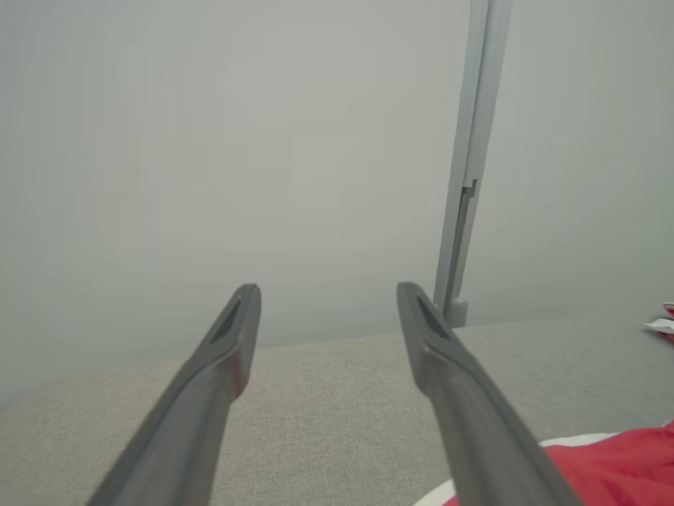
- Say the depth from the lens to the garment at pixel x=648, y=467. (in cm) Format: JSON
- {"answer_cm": 24.0}
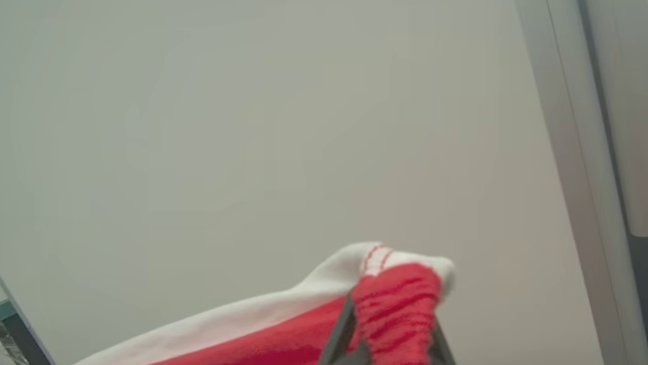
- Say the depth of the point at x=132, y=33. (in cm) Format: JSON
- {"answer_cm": 50.0}
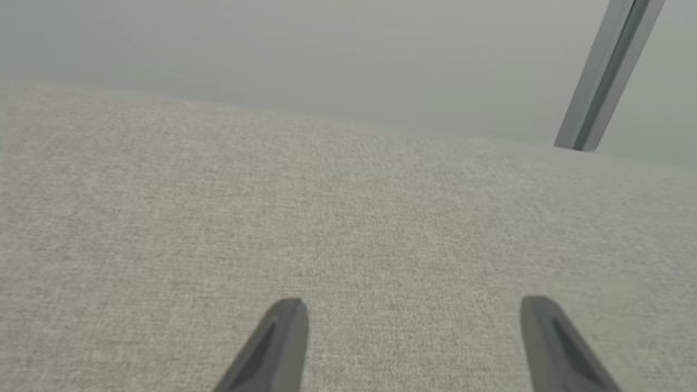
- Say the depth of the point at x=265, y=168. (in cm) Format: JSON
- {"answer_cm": 26.8}
